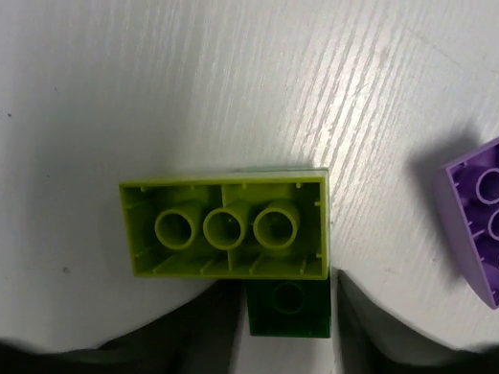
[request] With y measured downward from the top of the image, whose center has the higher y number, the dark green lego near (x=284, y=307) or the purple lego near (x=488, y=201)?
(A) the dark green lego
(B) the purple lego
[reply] A
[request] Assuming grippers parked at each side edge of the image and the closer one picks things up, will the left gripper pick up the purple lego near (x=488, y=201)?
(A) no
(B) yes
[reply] A
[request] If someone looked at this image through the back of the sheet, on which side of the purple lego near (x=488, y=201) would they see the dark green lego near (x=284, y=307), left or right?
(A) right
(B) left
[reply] A
